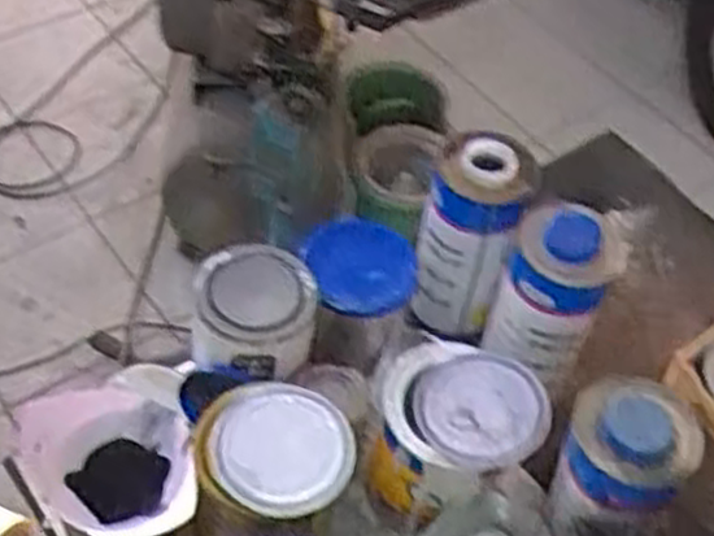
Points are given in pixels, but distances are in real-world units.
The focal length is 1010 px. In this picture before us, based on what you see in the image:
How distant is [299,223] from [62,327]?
2.761ft

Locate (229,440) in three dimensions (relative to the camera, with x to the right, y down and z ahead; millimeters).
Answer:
(-89, 120, 703)

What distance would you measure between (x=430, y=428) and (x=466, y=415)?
29 mm

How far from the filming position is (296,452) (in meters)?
0.700

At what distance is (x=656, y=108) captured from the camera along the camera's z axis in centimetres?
263.2

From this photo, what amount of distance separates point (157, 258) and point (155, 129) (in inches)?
16.97

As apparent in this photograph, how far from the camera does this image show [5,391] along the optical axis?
1.769 m

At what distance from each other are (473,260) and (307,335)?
0.558 ft

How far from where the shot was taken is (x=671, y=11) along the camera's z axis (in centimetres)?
241.4

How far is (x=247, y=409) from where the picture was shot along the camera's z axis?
0.720 metres

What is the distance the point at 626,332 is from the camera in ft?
3.319

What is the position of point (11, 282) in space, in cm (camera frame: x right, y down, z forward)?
(-67.2, 2.8, 196.1)

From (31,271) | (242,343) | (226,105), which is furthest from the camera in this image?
(31,271)

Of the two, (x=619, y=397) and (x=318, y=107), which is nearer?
(x=619, y=397)

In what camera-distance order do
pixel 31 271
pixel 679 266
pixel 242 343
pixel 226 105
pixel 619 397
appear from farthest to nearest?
pixel 31 271 → pixel 226 105 → pixel 679 266 → pixel 242 343 → pixel 619 397

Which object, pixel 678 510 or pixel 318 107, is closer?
pixel 678 510

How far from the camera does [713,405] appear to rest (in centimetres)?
69.1

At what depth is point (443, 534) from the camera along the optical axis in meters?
0.808

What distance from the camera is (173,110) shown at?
7.686 feet

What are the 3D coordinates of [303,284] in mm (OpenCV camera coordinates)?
(-44, 14, 814)

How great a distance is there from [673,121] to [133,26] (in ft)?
4.619

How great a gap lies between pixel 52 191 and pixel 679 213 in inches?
56.54

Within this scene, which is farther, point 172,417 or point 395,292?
point 395,292
